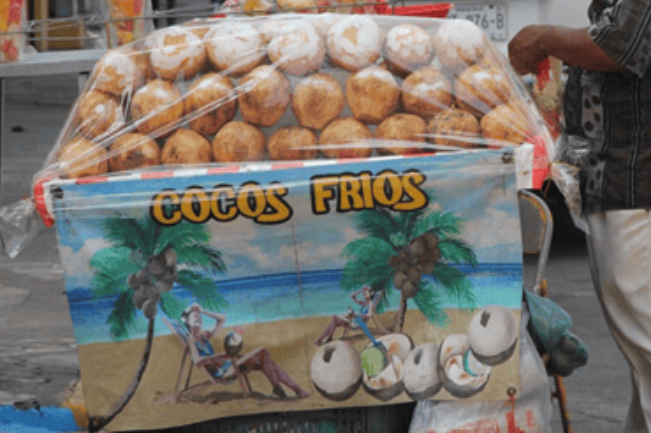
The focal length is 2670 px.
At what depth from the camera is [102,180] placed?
6161 millimetres

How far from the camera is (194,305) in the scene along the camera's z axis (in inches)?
245

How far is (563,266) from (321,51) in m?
6.01

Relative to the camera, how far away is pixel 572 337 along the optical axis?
268 inches

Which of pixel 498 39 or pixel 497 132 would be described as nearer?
pixel 497 132

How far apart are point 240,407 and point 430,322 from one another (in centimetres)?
49

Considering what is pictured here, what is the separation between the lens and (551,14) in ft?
39.5

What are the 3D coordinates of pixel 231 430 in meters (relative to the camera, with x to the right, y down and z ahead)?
(-0.23, 0.51, 6.41)

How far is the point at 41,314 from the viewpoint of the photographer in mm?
11067

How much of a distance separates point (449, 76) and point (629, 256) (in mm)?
699

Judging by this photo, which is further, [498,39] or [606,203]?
[498,39]

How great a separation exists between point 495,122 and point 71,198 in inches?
40.3

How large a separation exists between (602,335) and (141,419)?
4293mm

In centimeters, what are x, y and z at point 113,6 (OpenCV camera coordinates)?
(-58, -57, 728)

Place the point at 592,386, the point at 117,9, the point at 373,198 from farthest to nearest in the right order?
the point at 592,386 → the point at 117,9 → the point at 373,198

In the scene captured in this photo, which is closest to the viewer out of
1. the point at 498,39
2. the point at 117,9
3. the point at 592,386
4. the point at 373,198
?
the point at 373,198

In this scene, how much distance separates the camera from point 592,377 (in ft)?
30.8

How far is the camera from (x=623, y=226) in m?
6.76

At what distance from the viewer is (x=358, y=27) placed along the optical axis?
6.50 m

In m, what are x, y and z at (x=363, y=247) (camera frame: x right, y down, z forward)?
(0.09, 0.07, 6.17)

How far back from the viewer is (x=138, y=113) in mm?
6442

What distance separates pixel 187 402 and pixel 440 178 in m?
0.80
